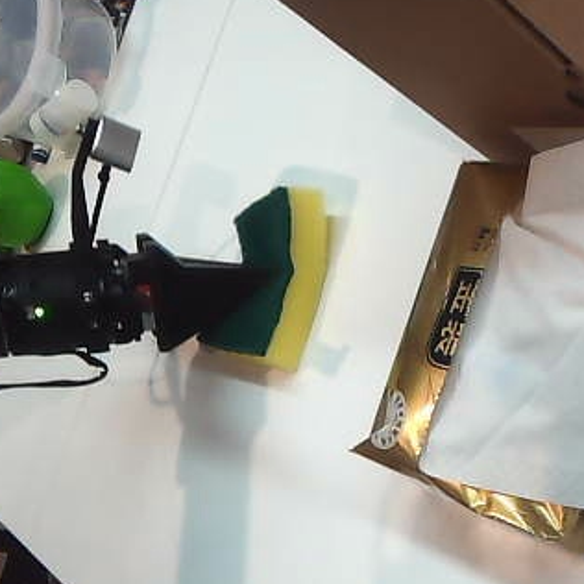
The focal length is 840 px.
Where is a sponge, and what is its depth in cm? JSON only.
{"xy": [283, 226], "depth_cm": 49.9}
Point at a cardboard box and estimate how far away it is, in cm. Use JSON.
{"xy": [505, 45], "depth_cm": 25.6}
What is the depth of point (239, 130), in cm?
60.1
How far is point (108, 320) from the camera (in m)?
0.463
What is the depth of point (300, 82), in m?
0.559
